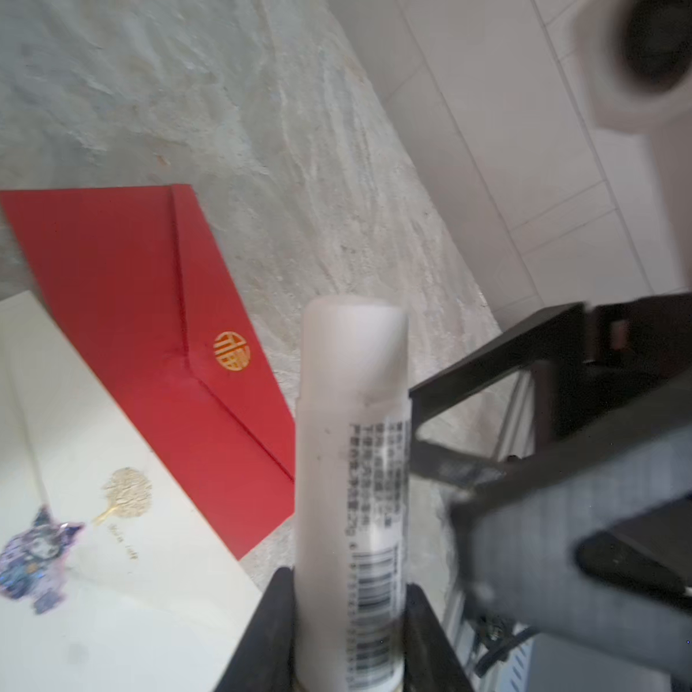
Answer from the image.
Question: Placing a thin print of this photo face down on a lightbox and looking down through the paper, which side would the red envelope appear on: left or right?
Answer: Right

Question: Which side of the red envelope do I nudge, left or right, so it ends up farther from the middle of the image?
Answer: Right

